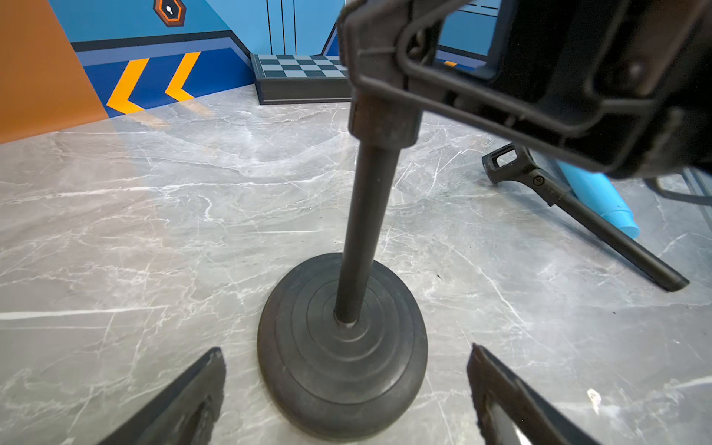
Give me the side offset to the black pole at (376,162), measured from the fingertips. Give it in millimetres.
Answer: right: 10 mm
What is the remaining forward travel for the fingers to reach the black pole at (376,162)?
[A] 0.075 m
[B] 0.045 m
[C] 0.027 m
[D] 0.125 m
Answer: [C] 0.027 m
